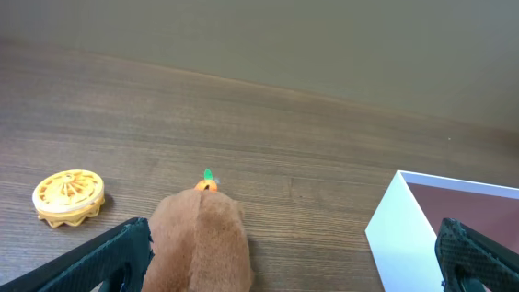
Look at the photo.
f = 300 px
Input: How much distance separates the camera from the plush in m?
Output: About 0.186 m
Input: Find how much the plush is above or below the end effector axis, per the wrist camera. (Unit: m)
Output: 0.079 m down
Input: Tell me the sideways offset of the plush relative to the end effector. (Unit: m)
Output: 0.059 m left
